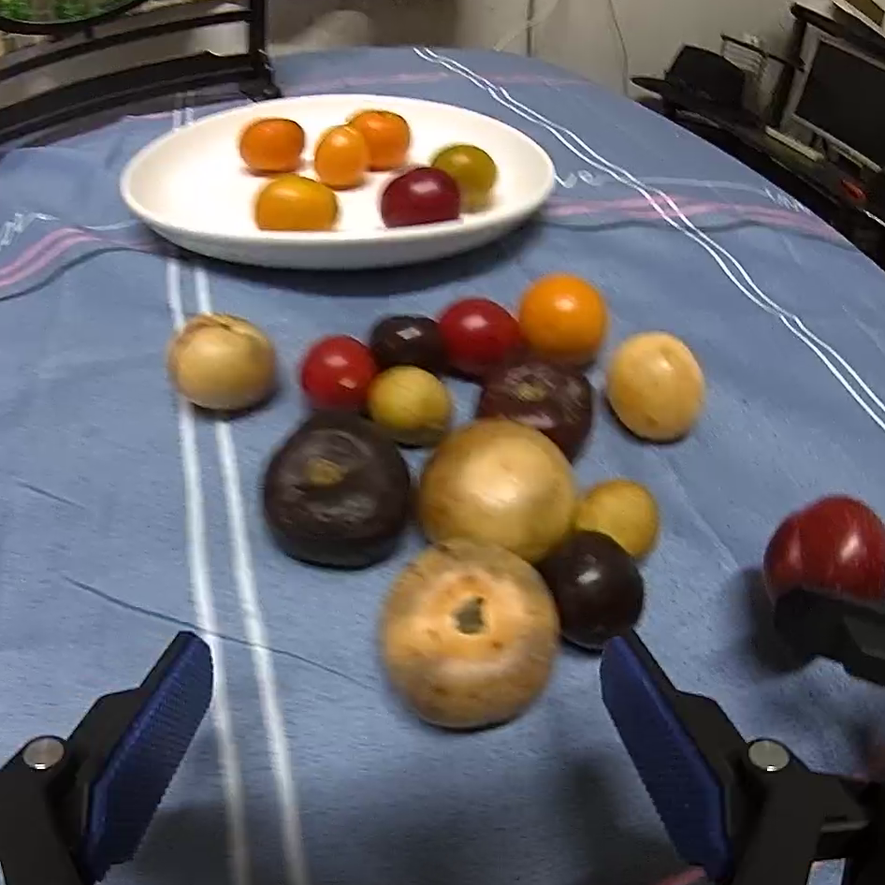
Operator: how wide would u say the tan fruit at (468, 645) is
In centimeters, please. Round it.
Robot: 4 centimeters.
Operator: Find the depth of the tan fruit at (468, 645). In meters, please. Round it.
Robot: 0.12 meters.
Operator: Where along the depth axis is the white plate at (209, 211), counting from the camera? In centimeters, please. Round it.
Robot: 29 centimeters.
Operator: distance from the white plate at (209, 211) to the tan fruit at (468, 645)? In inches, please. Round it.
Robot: 11 inches.
